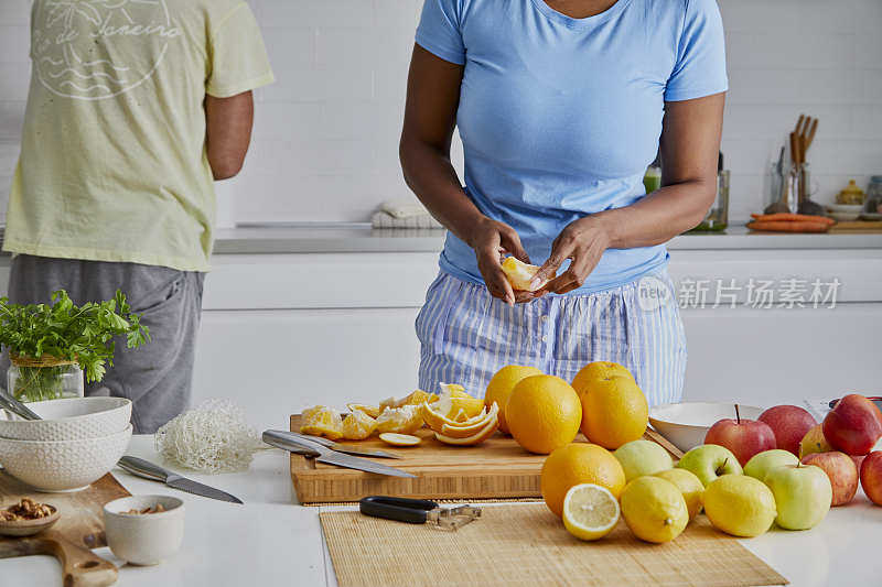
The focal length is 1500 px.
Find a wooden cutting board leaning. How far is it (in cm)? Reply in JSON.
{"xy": [432, 470], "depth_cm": 159.4}
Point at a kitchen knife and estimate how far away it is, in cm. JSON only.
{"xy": [330, 454], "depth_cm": 162.8}
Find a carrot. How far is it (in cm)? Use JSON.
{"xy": [792, 218], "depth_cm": 353.2}
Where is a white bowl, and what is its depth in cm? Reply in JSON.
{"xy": [694, 420], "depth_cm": 183.8}
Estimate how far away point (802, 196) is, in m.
3.865
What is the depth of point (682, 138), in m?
2.055
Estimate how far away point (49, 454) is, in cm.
152.8
